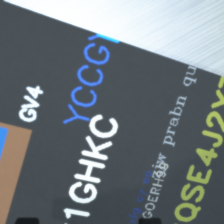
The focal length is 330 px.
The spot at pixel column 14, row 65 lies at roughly 116 mm from the camera.
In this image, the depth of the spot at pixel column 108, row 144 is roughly 129 mm.
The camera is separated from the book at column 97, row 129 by 127 mm.
